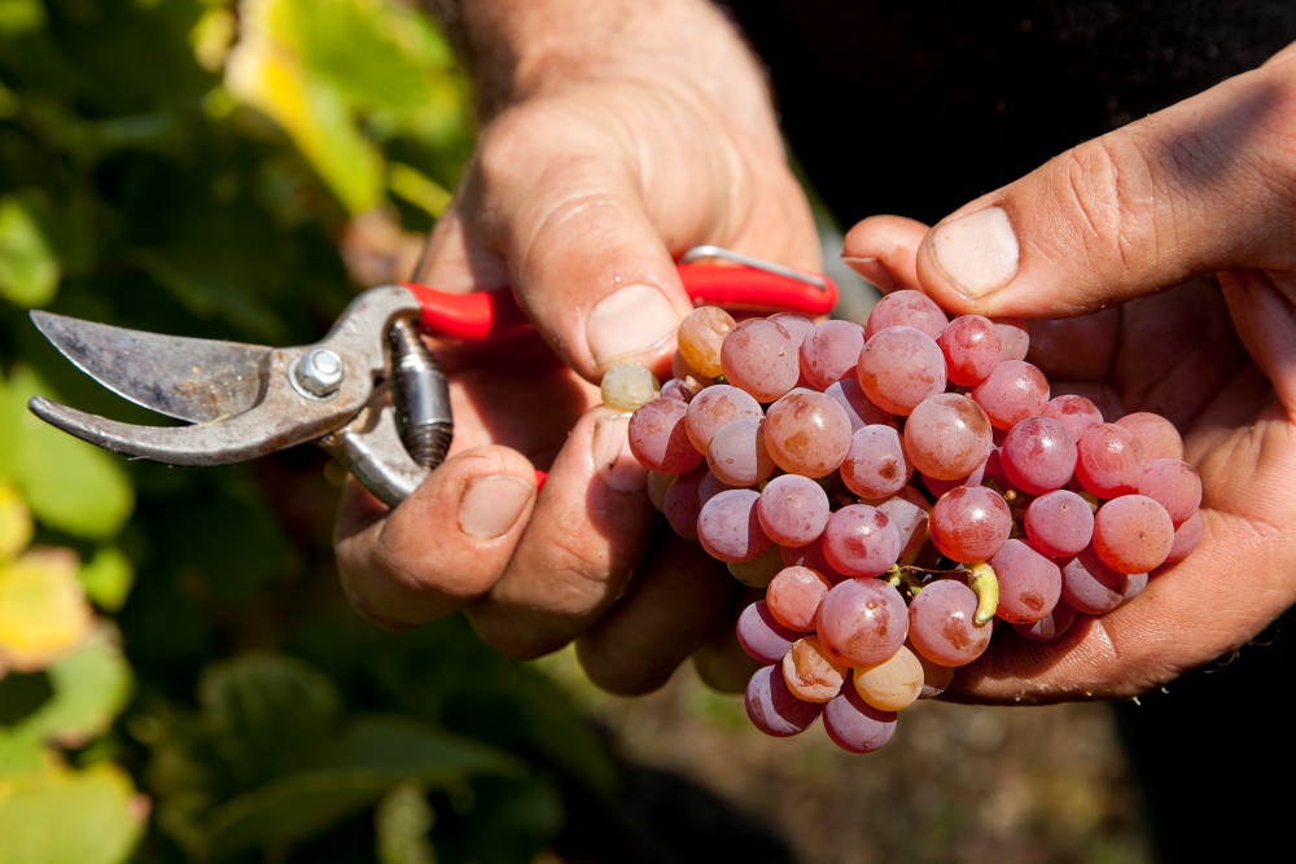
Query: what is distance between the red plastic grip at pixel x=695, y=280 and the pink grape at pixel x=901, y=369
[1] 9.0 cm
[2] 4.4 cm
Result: 1
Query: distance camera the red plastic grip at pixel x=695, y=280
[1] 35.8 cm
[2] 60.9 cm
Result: 1
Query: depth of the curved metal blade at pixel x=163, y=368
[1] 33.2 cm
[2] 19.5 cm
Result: 1
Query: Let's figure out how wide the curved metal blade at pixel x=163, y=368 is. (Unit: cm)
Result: 1.6 cm.
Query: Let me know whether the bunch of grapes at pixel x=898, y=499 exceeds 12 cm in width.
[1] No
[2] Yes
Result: 1
